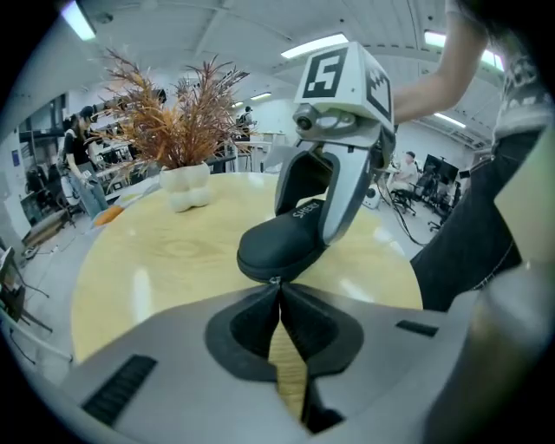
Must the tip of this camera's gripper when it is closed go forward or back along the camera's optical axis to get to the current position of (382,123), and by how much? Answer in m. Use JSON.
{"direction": "back", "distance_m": 0.033}

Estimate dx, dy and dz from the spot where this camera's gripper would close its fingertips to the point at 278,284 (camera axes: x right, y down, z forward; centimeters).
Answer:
(-0.8, 0.4, -0.2)

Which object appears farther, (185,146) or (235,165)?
(235,165)

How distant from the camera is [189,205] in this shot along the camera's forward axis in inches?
8.41

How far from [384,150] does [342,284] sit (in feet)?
0.48

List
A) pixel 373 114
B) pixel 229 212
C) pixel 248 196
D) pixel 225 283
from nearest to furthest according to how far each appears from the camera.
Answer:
1. pixel 373 114
2. pixel 225 283
3. pixel 229 212
4. pixel 248 196

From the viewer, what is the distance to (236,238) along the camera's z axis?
0.575ft

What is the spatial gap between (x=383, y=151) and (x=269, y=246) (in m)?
0.14

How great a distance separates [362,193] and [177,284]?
199mm

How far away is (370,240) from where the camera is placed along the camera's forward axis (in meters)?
0.20

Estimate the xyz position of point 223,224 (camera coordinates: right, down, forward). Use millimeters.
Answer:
(-87, 7, 198)

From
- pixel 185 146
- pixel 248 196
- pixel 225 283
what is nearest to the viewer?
pixel 225 283

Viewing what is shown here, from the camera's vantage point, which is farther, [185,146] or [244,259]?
[185,146]

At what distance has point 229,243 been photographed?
167mm

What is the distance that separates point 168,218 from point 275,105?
5.21 metres

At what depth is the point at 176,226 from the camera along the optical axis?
0.18 m

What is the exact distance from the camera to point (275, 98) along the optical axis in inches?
138.29

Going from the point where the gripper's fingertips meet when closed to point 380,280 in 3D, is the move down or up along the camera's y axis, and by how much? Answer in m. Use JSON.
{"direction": "down", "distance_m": 0.027}

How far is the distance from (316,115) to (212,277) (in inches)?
7.85

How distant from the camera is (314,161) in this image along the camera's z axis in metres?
0.16

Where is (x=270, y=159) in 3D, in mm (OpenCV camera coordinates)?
(-83, -608, 1261)

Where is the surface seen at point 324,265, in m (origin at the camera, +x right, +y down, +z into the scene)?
(0.058, 0.058, 0.153)

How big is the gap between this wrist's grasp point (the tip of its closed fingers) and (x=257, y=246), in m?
0.04

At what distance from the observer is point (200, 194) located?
0.22 metres

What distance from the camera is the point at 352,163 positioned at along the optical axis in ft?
0.33

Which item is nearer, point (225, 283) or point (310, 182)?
point (225, 283)

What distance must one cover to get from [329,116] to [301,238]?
0.394 feet
